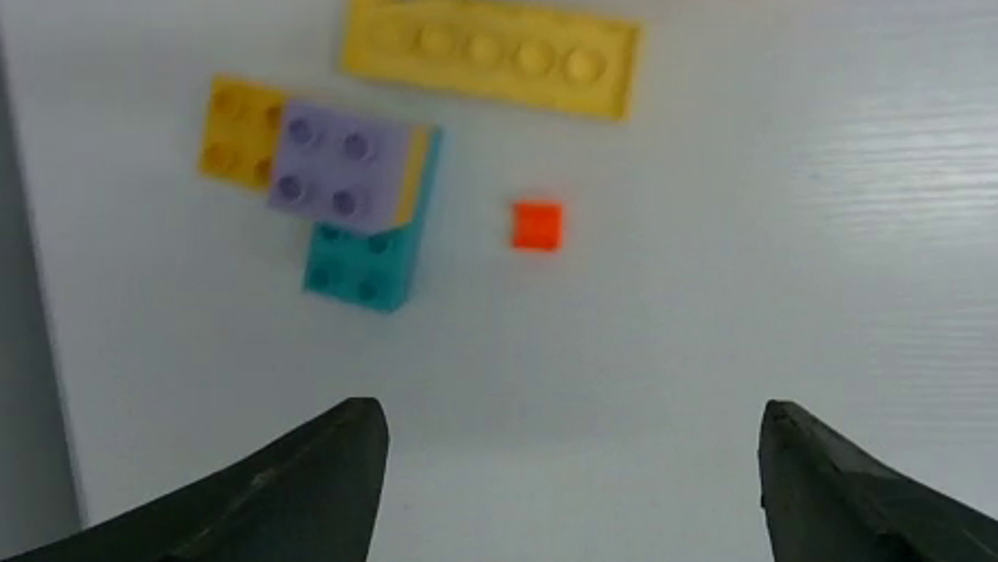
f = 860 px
<question>Would the gripper still be short of the small orange cube located at (536, 220) after advancing 10 centimetres in the direction it points?</question>
<answer>Yes.</answer>
<question>Figure out whether the small orange cube located at (536, 220) lies left or right of the hand.</question>
<answer>Left.</answer>
